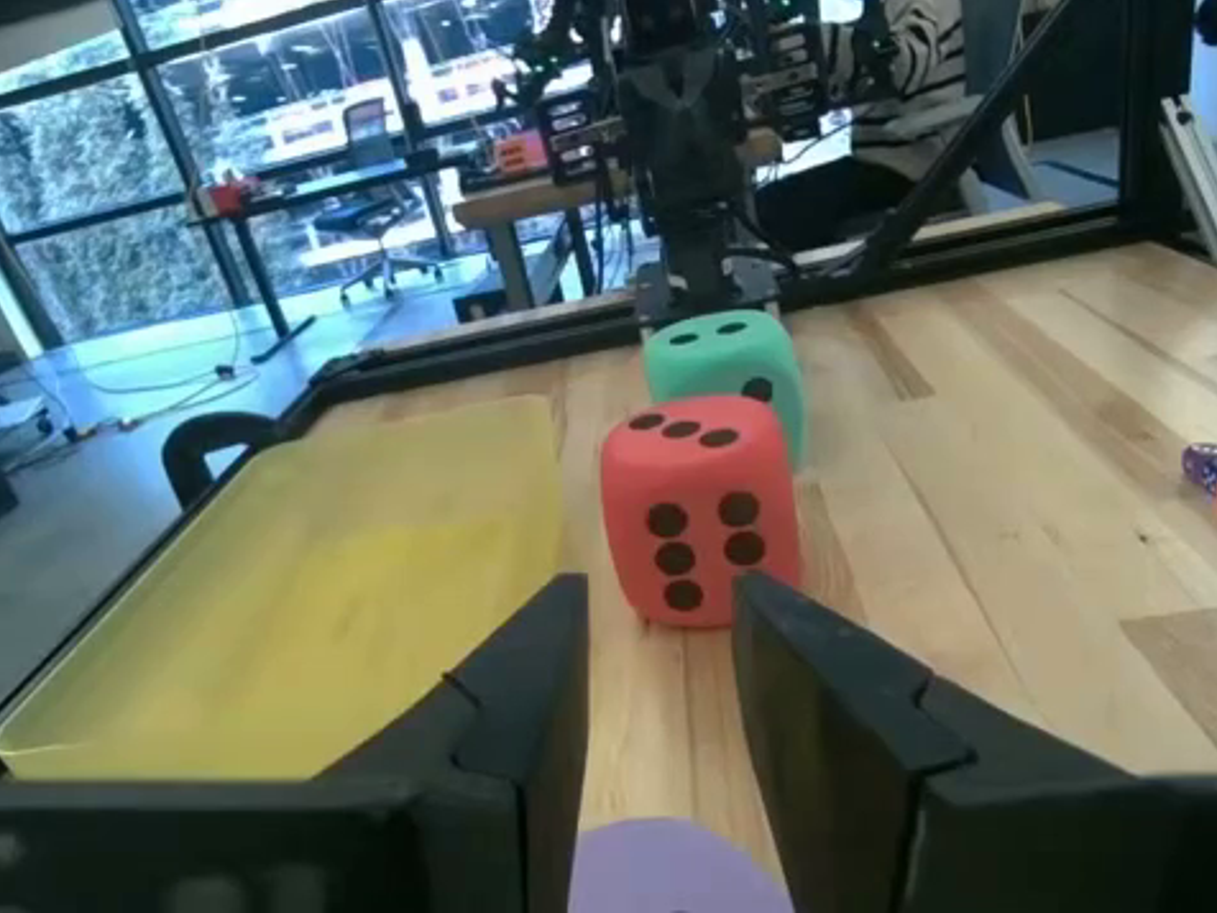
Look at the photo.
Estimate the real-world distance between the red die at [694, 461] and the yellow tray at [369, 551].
25.0 cm

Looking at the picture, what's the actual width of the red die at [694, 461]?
7.6 cm

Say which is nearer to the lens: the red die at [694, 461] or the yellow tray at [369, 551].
the red die

